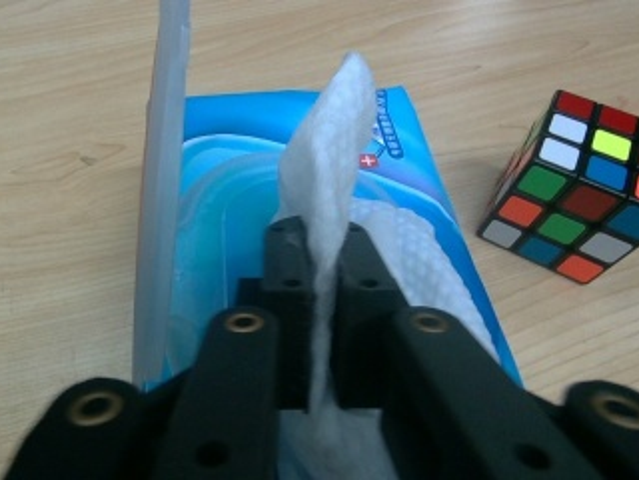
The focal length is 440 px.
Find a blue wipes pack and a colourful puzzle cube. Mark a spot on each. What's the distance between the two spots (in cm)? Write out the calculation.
Blue wipes pack: at (414, 175), depth ~ 15.9 cm
Colourful puzzle cube: at (594, 185), depth ~ 17.2 cm
Offset across the image ~ 7.7 cm
Depth offset = 17.2 - 15.9 = 1.3 cm
Distance = sqrt(offset across the image**2 + depth offset**2) = sqrt(7.7**2 + 1.3**2) = 7.8 cm
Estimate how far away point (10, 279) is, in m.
0.202
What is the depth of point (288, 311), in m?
0.076
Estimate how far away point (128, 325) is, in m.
0.192
